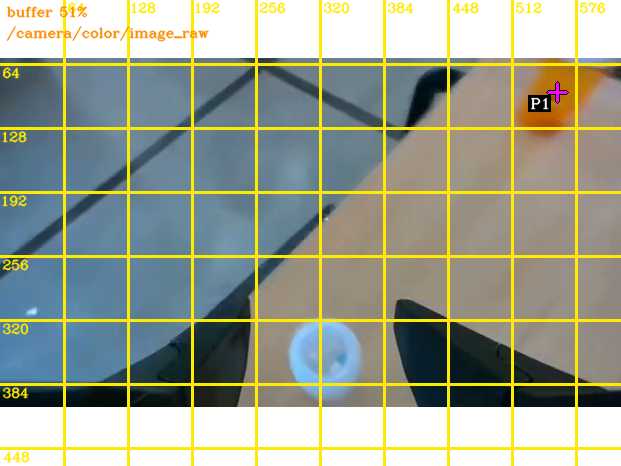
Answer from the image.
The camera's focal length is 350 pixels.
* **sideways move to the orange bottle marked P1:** 0.18 m to the right
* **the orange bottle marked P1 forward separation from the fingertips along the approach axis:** 0.19 m
